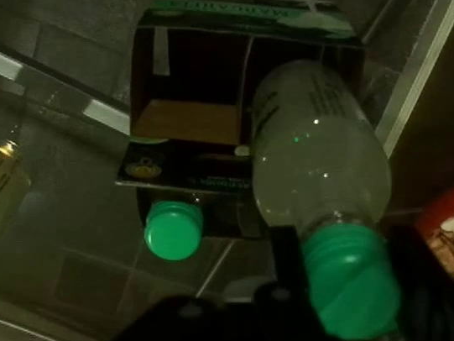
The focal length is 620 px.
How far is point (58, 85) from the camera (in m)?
0.431
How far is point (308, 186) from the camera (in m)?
0.193
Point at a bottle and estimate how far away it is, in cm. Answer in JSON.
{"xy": [321, 174], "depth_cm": 19.4}
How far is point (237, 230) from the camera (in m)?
0.287
